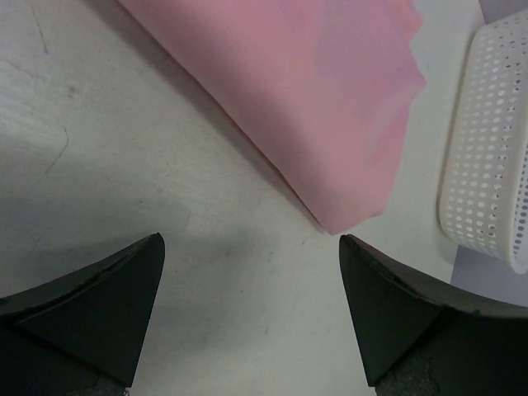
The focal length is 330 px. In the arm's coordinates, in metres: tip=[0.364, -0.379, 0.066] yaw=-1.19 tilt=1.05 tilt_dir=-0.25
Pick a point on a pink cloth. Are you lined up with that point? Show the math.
Pink cloth: at (318, 77)
Where the gripper would land if it went straight down: (199, 226)
Error right in the image ≈ 0.038 m
Error up in the image ≈ 0.078 m
Image right, in the arm's axes = (cos(yaw), sin(yaw)) = (cos(-1.19), sin(-1.19)) = (0.372, -0.928)
Image up, in the arm's axes = (-sin(yaw), cos(yaw)) = (0.928, 0.372)
Move = error right · image right + error up · image up = 0.038 · (0.372, -0.928) + 0.078 · (0.928, 0.372) = (0.087, -0.006) m
Target = tip + move = (0.364, -0.379) + (0.087, -0.006) = (0.451, -0.385) m
Length of the move = √(0.087² + (-0.006)²) = 0.087 m
Lined up (within 0.02 m)? 0.087 ≥ 0.02, so no
